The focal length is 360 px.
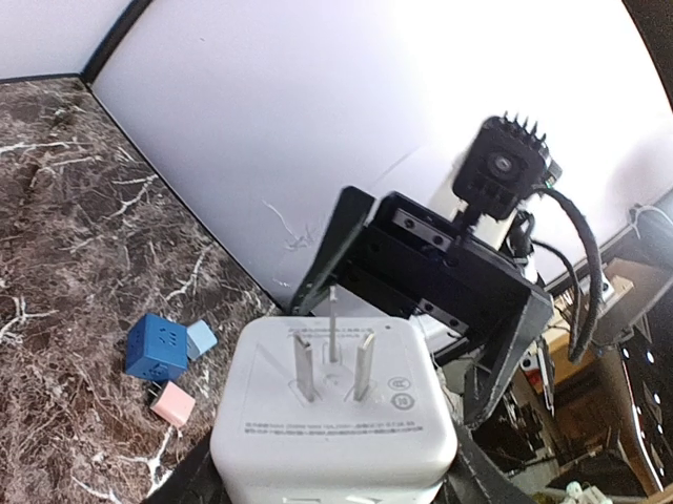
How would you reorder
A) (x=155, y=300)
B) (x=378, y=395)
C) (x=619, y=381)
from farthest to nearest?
(x=619, y=381) → (x=155, y=300) → (x=378, y=395)

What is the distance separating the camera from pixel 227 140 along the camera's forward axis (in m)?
0.66

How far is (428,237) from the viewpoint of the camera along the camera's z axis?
0.21 metres

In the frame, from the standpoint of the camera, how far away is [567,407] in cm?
313.1

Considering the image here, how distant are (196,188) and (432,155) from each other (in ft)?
1.55

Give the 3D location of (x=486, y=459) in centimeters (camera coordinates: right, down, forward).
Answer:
(3.6, 4.7, 6.8)

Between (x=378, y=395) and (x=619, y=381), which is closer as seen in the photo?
(x=378, y=395)

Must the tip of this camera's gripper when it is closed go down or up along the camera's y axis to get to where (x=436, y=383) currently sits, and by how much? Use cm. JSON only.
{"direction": "up", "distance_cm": 2.0}

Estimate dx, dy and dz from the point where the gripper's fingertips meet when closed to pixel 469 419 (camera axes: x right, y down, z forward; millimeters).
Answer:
(62, 21, 50)

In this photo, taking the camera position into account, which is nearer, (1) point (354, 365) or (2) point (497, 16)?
(1) point (354, 365)

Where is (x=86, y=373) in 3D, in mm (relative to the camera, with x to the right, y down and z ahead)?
(-269, 134, 326)

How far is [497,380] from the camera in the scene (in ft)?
0.47

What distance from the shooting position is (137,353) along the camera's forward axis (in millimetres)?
360

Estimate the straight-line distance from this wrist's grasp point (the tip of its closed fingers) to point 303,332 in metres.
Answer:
0.03

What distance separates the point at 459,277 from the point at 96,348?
0.39 meters

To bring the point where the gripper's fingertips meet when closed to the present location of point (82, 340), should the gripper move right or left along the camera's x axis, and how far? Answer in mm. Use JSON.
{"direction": "left", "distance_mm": 286}

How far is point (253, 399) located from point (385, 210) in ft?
0.51

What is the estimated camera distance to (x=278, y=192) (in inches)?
27.04

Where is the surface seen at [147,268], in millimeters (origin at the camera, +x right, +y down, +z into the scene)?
(-268, 22, 494)

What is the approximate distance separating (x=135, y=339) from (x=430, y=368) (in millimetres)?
387

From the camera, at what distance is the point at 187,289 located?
53.8cm

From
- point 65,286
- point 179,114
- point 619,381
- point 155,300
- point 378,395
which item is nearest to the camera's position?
point 378,395

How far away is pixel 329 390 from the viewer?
0.09 m

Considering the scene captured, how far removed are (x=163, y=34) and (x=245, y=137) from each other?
292 millimetres

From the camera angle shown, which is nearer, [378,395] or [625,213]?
[378,395]

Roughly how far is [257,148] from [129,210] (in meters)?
0.26

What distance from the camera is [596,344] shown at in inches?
21.20
